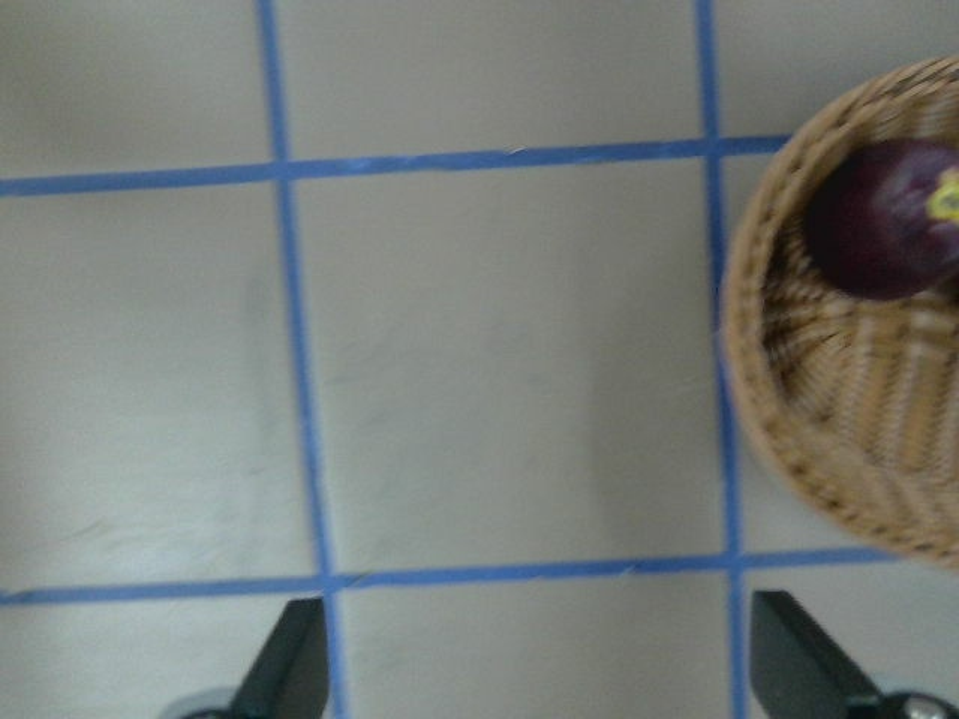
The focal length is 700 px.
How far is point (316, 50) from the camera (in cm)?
37.3
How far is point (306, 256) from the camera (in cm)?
38.5
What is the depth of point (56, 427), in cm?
39.5
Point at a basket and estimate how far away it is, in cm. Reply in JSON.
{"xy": [817, 435], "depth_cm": 37.7}
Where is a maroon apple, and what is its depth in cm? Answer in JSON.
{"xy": [886, 217], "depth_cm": 33.0}
